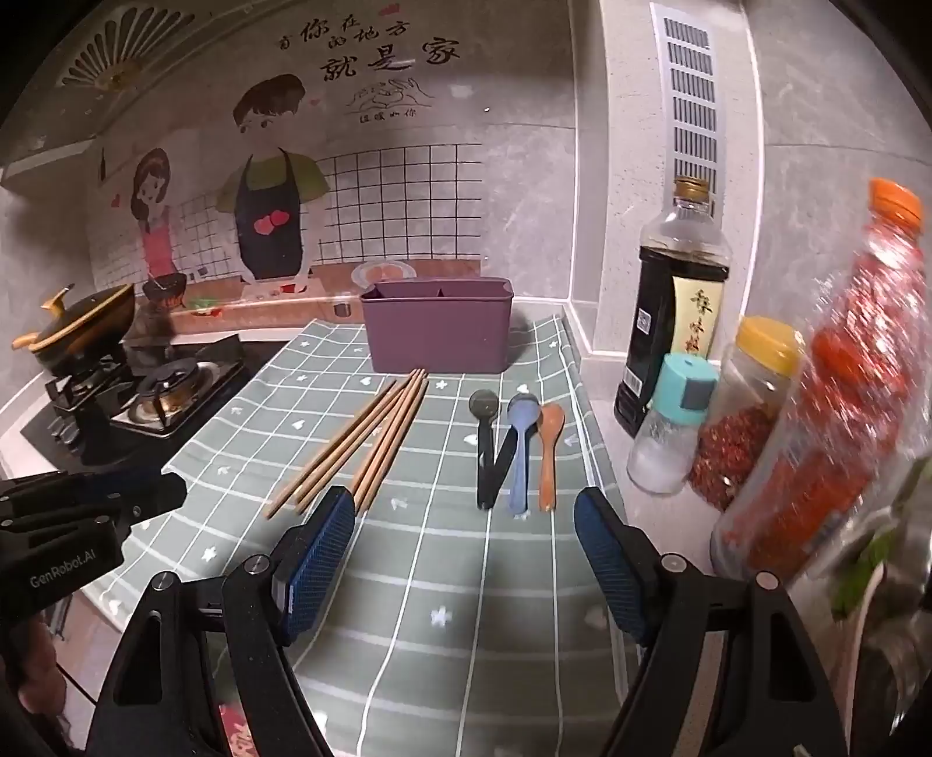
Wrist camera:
If the photo is revealed on screen with a downward wipe, which of the soy sauce bottle located at (x=684, y=251) or the salt shaker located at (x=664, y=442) shows up first?
the soy sauce bottle
To reach the salt shaker from the image centre, should the gripper move away from or towards the image's left edge?
away from
To slip past the salt shaker without contact, should the gripper travel along the left or right part of the frame?
left
